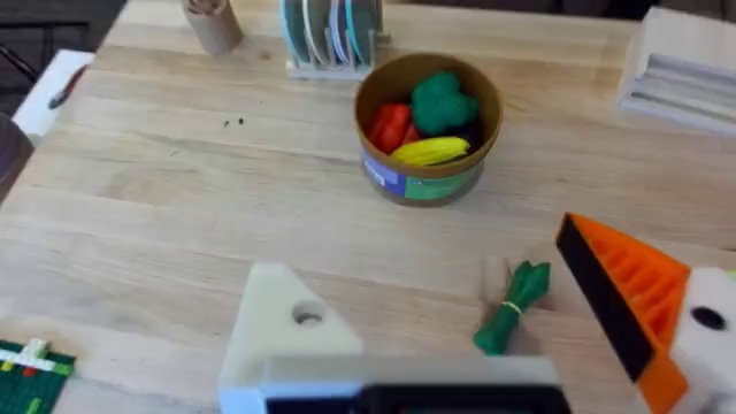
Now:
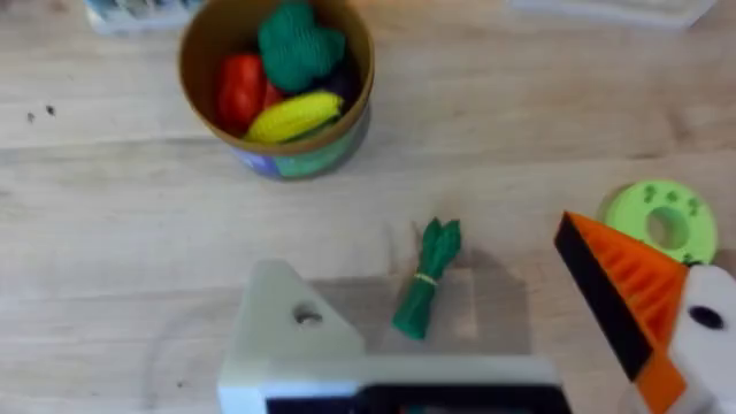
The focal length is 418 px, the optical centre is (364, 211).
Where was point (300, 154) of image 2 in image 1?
[428, 178]
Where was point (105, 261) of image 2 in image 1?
[252, 236]
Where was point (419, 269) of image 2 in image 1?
[506, 298]
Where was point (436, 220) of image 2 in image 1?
[528, 261]
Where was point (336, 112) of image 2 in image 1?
[463, 152]
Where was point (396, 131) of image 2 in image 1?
[502, 185]
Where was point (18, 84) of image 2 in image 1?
[224, 100]
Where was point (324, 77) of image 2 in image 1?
[458, 127]
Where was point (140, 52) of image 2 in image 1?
[314, 92]
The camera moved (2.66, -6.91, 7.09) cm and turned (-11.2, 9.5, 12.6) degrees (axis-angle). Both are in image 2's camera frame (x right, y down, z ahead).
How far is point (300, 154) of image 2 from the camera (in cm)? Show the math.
Same point in image 1: (428, 178)
Lens distortion: small
Without the rotation = (428, 178) rotated by (11.2, -9.5, -12.6) degrees = (341, 89)
Shift in y = 89 − 154 = -65 px
Pixels from centre = 89 − 211 = -122 px
Depth = (focal length × move down − pixels from centre × move ahead) / shift = (418 × (-6.91) − (-122) × 7.09) / (-65) = (-2888.38 − (-864.98)) / (-65) = -2023.4 / (-65) = 31.1 cm
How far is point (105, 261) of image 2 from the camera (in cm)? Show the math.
Same point in image 1: (252, 236)
Lens distortion: small
Without the rotation = (252, 236) rotated by (11.2, -9.5, -12.6) degrees = (173, 187)
Shift in y = 187 − 261 = -74 px
Pixels from centre = 187 − 211 = -24 px
Depth = (focal length × move down − pixels from centre × move ahead) / shift = (418 × (-6.91) − (-24) × 7.09) / (-74) = (-2888.38 − (-170.16)) / (-74) = -2718.22 / (-74) = 36.7 cm
